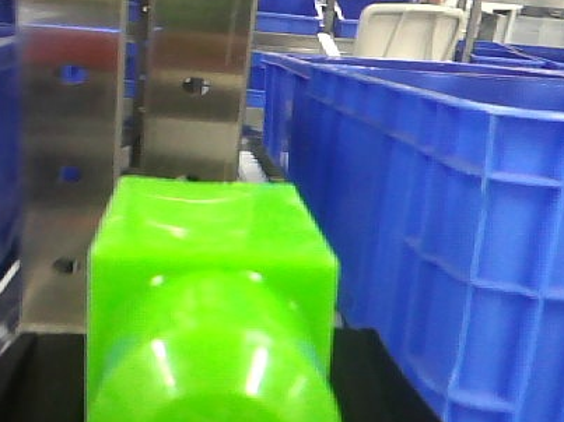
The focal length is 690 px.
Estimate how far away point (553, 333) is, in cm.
30.1
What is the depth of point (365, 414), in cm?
8.6
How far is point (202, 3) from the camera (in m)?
0.298
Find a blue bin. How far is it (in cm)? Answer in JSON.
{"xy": [482, 239], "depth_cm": 29.5}
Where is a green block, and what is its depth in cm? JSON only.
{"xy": [209, 296], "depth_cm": 8.6}
